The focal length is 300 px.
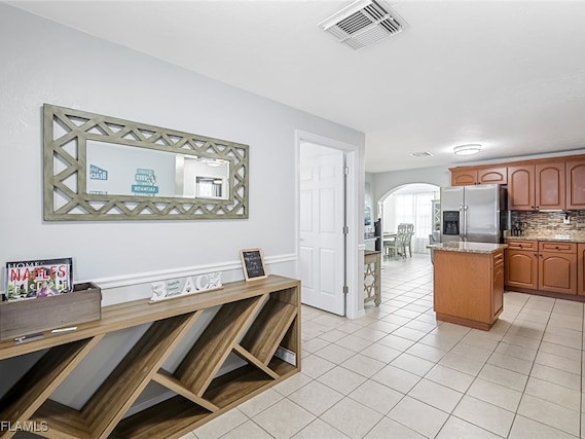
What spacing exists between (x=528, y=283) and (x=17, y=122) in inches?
255

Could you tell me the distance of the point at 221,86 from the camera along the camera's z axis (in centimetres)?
247

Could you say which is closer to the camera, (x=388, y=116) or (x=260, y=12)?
(x=260, y=12)

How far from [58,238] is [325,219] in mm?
2852

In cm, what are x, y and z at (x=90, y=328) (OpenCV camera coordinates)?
(-101, 55, 155)

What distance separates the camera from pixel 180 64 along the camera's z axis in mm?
2200

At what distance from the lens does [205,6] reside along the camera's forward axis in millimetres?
1607

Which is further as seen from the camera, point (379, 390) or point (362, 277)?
point (362, 277)

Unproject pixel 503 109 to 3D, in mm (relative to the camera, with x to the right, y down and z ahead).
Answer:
(2205, -1148, 3017)

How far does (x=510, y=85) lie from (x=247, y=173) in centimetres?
237

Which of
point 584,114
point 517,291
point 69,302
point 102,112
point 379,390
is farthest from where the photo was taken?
point 517,291

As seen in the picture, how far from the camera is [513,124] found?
3517 millimetres

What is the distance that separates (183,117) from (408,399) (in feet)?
8.64

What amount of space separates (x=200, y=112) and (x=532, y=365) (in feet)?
11.6

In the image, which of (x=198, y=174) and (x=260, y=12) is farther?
(x=198, y=174)

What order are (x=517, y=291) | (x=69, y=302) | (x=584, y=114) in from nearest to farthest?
(x=69, y=302), (x=584, y=114), (x=517, y=291)

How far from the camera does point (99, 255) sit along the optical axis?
1.89 metres

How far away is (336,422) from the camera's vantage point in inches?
75.8

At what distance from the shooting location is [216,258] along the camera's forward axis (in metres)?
2.43

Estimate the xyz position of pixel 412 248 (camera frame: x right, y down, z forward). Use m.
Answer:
(4.27, 1.02, 10.36)

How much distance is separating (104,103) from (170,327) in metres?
1.47

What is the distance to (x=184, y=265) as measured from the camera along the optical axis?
2258 millimetres

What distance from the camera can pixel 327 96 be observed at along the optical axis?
2.75 m
